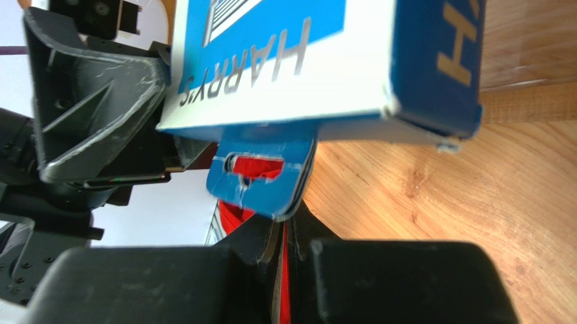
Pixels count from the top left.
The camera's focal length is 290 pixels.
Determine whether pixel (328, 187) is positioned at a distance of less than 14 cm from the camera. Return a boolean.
false
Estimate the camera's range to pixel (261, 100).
7.8 cm
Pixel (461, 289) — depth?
3.1 cm
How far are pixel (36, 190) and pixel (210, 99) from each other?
20.8 cm
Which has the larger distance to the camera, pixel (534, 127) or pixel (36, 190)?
pixel (36, 190)
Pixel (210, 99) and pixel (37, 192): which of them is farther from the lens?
pixel (37, 192)
